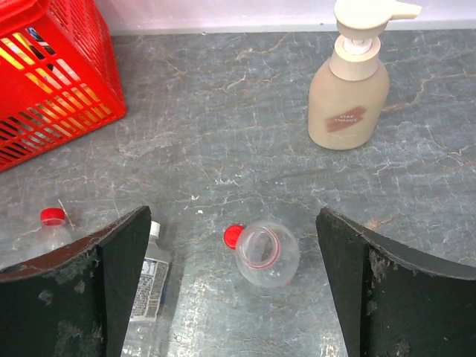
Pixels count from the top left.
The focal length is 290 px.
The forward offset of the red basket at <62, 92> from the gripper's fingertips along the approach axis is 28.4cm.
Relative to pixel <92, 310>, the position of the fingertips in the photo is higher.
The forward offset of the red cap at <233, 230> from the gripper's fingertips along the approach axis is 11.2cm.
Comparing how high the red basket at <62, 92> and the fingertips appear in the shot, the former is higher.
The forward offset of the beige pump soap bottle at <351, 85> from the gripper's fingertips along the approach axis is 17.8cm.
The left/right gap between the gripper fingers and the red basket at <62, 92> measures 24.7cm to the left.
